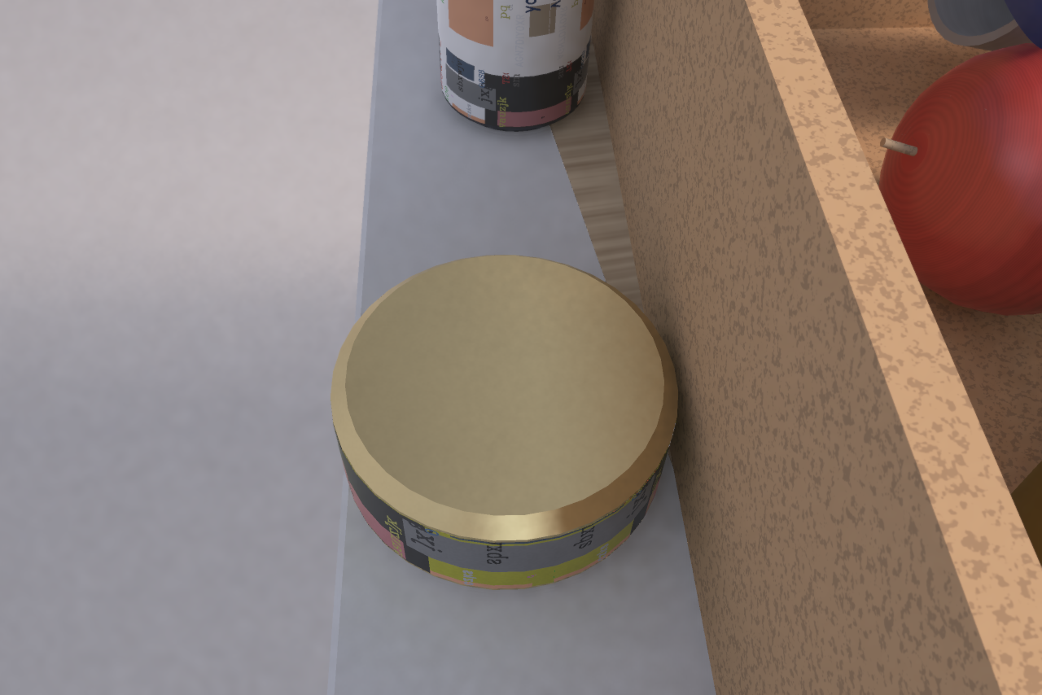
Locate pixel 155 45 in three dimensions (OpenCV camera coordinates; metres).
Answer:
(-0.530, -0.438, 1.356)

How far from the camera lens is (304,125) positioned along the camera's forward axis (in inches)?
49.49

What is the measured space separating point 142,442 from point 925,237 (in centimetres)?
86.7

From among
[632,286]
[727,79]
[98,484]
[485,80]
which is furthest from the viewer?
[98,484]

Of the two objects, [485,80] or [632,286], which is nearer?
[632,286]

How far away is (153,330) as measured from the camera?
1.04 metres

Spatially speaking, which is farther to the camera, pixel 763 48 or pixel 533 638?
pixel 533 638

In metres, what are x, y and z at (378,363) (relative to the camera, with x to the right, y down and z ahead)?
(-0.035, 0.004, 0.227)

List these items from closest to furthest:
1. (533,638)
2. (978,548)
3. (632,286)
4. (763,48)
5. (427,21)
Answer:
(978,548), (763,48), (533,638), (632,286), (427,21)

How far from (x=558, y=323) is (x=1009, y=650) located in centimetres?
14.7

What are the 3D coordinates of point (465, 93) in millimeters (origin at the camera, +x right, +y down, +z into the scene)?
(-19, -88, 322)

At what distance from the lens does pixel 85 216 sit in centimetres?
114.4

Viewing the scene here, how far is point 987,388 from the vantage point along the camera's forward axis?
26.7 centimetres

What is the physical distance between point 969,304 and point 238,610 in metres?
0.74

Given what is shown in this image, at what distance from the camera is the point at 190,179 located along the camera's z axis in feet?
3.90

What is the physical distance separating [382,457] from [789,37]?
12.1cm

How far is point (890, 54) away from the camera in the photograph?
36.2 cm

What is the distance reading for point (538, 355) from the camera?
230mm

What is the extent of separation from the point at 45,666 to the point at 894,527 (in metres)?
0.87

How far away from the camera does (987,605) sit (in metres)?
0.10

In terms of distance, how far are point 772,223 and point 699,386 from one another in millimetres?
64

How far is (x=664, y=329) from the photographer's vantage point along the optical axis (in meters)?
0.26

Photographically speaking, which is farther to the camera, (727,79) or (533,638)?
(533,638)
